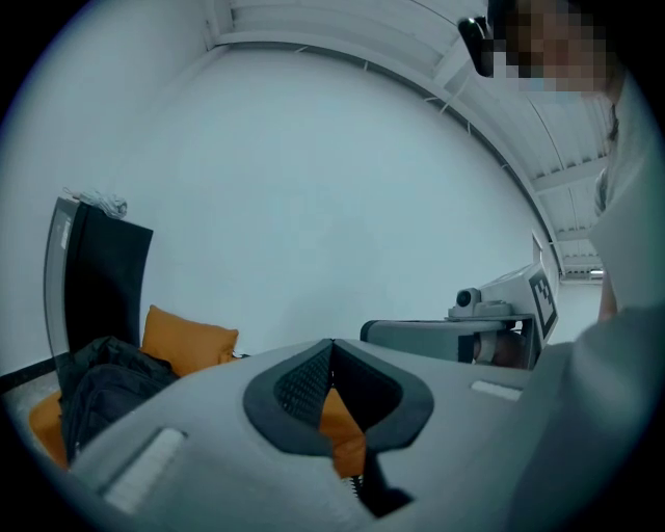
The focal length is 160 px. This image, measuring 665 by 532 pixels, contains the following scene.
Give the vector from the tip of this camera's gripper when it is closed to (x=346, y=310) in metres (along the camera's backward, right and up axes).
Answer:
(-0.564, 0.058, -0.154)

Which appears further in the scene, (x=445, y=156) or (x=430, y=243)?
(x=445, y=156)

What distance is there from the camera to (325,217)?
68.2 cm

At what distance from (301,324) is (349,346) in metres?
0.591

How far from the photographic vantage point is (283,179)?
650mm

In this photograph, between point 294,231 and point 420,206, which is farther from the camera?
point 420,206

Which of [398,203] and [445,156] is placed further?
[445,156]

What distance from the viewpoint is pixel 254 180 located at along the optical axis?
0.621m

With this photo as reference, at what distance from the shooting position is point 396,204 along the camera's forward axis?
2.517 feet

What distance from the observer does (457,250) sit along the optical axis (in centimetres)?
85.8

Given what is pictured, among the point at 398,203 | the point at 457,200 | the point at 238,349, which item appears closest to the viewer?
the point at 238,349

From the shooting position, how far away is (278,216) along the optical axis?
0.640 metres

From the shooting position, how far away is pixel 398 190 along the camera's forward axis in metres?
0.777

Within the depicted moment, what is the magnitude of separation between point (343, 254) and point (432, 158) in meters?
0.971

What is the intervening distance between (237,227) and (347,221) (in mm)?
485

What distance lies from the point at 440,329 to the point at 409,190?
3.023ft

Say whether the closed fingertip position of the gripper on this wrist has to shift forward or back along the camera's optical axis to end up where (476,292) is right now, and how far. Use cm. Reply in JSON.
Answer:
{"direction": "forward", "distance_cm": 2.4}

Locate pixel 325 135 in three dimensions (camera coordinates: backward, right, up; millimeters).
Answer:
(-705, -32, 688)

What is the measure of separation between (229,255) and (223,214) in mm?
182

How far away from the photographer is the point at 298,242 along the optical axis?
65.1 cm

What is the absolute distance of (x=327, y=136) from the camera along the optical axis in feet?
2.322

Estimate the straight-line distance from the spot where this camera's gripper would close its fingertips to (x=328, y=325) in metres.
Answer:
0.586

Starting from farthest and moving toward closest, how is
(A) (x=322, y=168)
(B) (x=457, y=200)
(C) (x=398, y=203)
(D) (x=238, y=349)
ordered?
(B) (x=457, y=200) → (C) (x=398, y=203) → (A) (x=322, y=168) → (D) (x=238, y=349)

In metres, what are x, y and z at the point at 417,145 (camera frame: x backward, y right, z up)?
(-0.840, 0.580, 0.799)

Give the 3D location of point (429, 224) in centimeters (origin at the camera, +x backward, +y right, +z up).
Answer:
(-81.1, 56.8, 22.3)

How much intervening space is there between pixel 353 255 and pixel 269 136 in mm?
742

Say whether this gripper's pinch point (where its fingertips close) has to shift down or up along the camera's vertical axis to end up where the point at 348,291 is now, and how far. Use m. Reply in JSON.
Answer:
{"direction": "down", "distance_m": 0.071}
